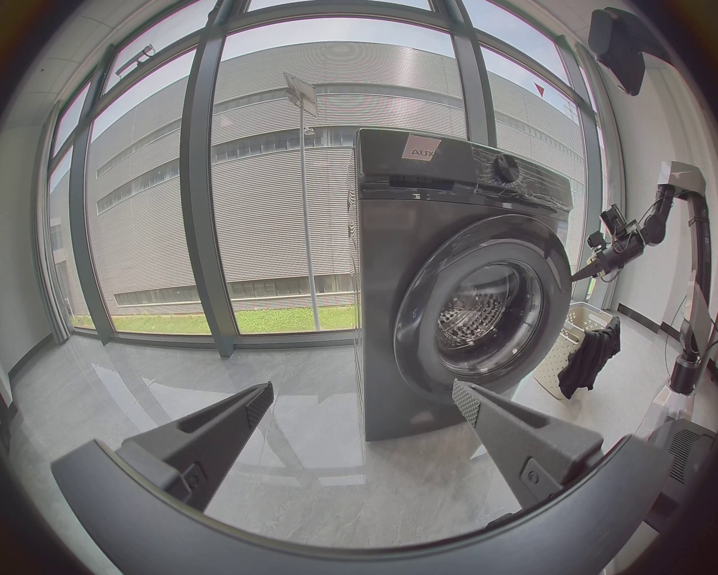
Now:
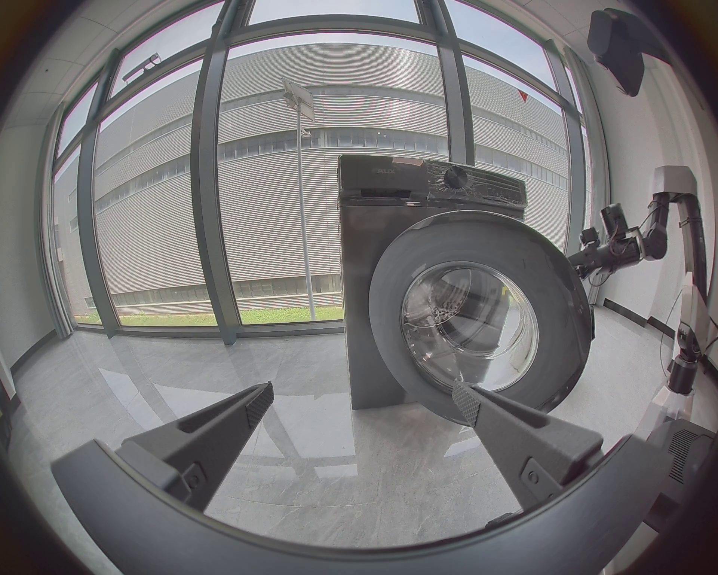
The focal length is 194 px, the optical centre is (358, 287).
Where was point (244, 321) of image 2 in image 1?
[242, 329]
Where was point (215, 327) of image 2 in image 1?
[210, 337]
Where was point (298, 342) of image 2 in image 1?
[301, 355]
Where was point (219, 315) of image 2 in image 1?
[212, 324]
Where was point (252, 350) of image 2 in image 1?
[251, 364]
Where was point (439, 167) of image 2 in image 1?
[486, 154]
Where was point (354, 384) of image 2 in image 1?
[369, 417]
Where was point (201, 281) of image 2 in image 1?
[195, 287]
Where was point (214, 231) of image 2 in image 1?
[207, 232]
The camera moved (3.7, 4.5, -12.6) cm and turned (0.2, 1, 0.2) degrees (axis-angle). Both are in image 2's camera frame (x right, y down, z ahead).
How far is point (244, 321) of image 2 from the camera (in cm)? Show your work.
In image 1: (242, 329)
Lens distortion: too large to triangulate
Estimated depth ~ 119.8 cm
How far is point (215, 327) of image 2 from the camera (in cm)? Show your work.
In image 1: (210, 337)
Lens distortion: too large to triangulate
Estimated depth ~ 116.9 cm
